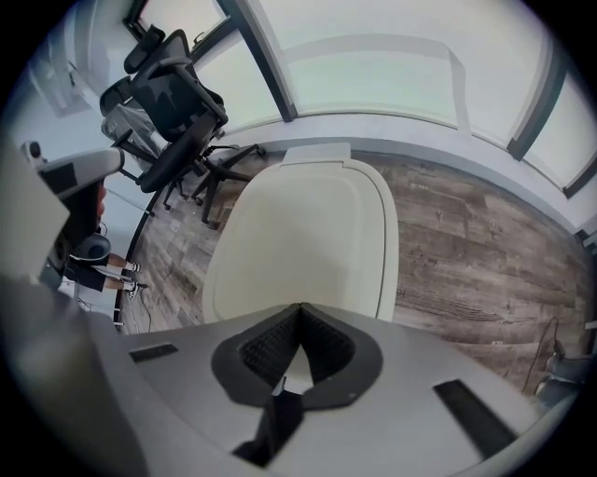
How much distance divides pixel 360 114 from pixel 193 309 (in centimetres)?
160.1

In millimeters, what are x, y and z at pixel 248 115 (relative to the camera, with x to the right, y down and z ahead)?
(-457, -1097, 1020)

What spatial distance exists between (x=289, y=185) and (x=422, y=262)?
546mm

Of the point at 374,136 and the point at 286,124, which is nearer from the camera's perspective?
the point at 374,136

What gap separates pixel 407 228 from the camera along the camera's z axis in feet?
1.537

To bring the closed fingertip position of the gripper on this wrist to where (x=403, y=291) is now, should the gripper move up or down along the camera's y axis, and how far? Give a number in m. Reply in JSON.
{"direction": "down", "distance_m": 0.147}

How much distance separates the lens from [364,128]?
64.2cm

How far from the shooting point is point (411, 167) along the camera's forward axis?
0.550 meters

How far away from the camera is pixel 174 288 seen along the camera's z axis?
765 millimetres

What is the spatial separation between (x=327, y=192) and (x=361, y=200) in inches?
1.56

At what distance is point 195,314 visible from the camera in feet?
2.085

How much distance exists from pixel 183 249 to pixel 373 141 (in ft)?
4.630

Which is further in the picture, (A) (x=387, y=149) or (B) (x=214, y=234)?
(B) (x=214, y=234)

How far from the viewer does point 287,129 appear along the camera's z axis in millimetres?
857

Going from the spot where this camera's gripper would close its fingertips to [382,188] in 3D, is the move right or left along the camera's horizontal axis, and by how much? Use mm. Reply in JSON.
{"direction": "right", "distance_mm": 103}

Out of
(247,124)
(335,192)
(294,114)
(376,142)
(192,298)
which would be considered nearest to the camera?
(335,192)

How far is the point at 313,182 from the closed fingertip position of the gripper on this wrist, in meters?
0.136

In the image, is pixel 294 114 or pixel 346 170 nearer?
pixel 346 170

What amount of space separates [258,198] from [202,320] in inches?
31.98

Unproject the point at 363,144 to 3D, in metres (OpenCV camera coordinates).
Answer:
(0.352, -0.486, 0.647)

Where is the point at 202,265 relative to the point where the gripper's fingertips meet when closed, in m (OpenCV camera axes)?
(-0.572, 0.134, 0.640)

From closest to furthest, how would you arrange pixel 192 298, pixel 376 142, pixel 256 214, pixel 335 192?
1. pixel 335 192
2. pixel 256 214
3. pixel 376 142
4. pixel 192 298

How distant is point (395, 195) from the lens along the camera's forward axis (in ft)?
1.737

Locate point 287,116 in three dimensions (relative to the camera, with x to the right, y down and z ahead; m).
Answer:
(-0.080, -0.885, 0.874)

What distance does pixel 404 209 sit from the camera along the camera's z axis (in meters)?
0.497

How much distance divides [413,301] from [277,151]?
112.9 centimetres

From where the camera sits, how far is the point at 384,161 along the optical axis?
609mm
